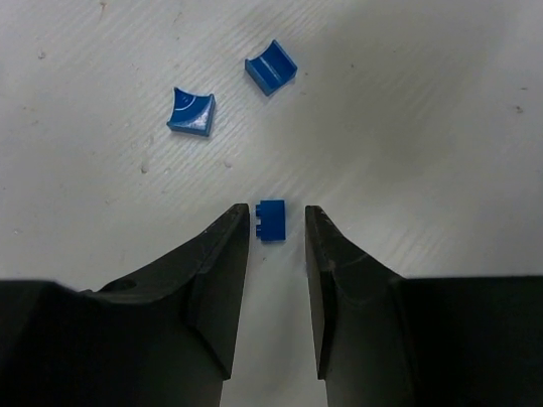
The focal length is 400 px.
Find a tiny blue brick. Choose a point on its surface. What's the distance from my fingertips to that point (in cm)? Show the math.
Where the fingertips would meet: at (281, 213), depth: about 14.9 cm
Tiny blue brick: at (272, 222), depth: about 15.6 cm
Ahead = object depth - fingertip depth = 15.6 - 14.9 = 0.7 cm
Right of the fingertips: about -0.4 cm
Down from the fingertips: about 0.4 cm
Straight-line distance = sqrt(ahead^2 + right^2 + down^2) = sqrt(0.7^2 + (-0.4)^2 + 0.4^2) = 0.9 cm
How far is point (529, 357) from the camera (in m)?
0.031
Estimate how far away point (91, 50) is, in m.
0.162
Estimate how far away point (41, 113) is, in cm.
15.7
